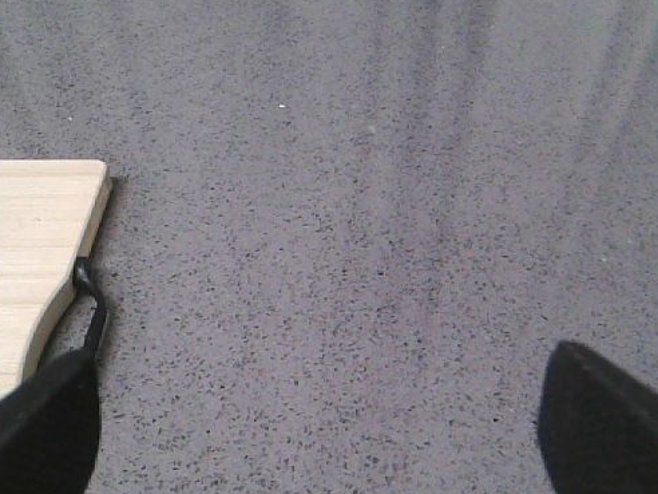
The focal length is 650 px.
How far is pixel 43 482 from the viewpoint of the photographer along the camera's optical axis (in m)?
0.093

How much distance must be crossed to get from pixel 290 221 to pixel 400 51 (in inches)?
9.18

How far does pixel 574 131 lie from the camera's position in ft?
1.548

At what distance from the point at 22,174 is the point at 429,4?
15.98 inches

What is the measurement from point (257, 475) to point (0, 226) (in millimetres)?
203

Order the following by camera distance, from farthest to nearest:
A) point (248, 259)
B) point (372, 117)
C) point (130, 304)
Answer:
point (372, 117) → point (248, 259) → point (130, 304)

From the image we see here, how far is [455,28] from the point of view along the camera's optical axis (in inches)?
23.11

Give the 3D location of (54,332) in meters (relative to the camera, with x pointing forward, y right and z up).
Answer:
(0.337, -0.139, -0.043)

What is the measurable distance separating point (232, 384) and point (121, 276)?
9.7 centimetres

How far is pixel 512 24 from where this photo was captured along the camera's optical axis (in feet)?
1.945

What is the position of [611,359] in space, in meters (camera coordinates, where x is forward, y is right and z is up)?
(0.332, 0.141, -0.056)

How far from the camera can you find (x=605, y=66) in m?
0.541

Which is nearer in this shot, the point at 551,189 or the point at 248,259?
the point at 248,259

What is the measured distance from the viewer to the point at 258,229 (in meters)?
0.394

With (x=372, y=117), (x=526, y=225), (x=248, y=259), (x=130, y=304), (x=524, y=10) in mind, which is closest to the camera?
(x=130, y=304)

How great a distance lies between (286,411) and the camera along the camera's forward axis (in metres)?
0.308

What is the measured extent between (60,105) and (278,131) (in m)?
0.167

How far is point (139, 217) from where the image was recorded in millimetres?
400

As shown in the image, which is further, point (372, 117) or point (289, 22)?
point (289, 22)

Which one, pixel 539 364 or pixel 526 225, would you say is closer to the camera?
pixel 539 364

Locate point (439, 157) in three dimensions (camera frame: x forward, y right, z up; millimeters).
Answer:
(449, 76, 62)

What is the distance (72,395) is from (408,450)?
21.9cm

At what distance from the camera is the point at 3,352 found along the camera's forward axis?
30.6cm
